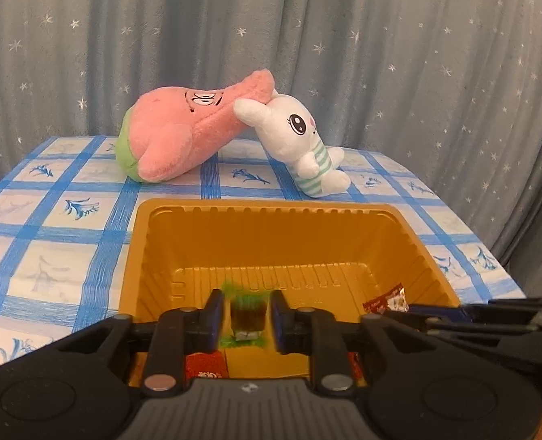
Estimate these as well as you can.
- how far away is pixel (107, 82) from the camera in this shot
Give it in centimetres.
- approximately 51.1 centimetres
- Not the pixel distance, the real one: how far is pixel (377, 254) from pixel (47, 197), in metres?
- approximately 0.433 metres
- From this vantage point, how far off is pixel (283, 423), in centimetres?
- approximately 4.8 centimetres
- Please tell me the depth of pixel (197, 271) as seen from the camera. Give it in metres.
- approximately 0.284 metres
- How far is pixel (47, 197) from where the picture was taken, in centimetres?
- approximately 33.3 centimetres
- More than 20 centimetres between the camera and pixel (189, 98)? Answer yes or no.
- yes
